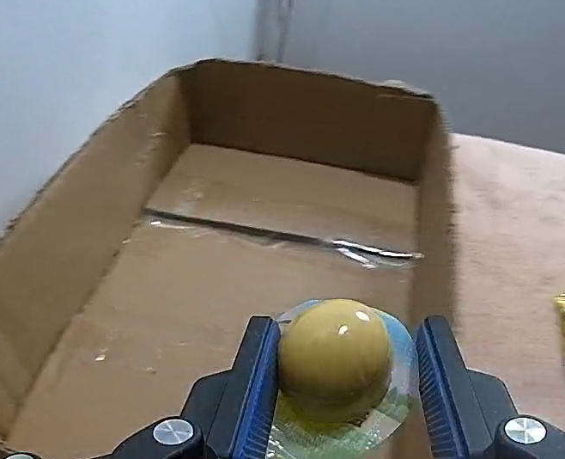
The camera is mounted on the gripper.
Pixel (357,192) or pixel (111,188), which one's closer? Pixel (111,188).
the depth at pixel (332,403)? Roughly 10.8 cm from the viewpoint.
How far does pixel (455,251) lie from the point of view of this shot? The depth is 19.5 cm.
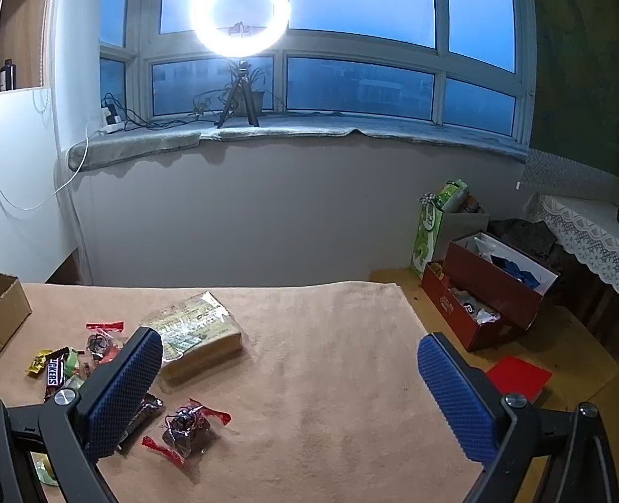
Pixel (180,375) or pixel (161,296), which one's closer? Pixel (180,375).
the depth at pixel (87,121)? Roughly 78.2 cm from the viewpoint.
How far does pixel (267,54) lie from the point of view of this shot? The depth is 128.1 cm.
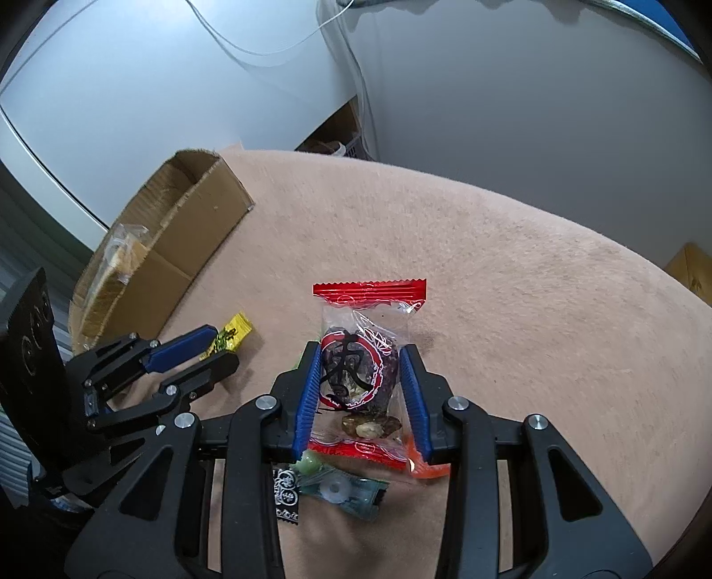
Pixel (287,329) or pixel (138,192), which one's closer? Pixel (287,329).
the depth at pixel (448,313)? Roughly 15.2 cm from the viewpoint.
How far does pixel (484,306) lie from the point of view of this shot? The depth is 14.8 cm.
